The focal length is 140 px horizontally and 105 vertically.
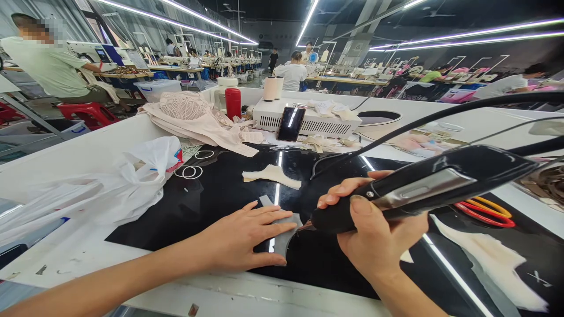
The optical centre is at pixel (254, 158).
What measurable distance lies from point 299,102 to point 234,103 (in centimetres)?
28.1

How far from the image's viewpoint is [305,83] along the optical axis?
268.7 cm

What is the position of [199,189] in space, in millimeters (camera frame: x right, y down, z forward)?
(-170, 127, 423)

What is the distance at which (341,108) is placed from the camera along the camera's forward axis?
493mm

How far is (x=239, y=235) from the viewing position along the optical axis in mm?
191

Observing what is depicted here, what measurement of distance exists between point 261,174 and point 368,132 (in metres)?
0.55

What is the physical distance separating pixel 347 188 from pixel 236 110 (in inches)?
22.87

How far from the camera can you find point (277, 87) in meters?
0.58

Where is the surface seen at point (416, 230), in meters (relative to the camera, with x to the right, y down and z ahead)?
(0.141, 0.083, 0.118)

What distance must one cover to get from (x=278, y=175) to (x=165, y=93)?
1.398ft

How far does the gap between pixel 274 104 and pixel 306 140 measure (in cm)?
25.9

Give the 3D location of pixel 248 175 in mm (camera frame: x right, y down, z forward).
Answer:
(-16, 58, 340)

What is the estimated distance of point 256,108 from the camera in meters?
0.53

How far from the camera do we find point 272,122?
550 mm

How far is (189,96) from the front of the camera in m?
0.38

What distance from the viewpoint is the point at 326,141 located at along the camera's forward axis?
0.48m

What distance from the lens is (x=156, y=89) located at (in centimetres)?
176.5

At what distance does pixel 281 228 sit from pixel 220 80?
0.77 meters
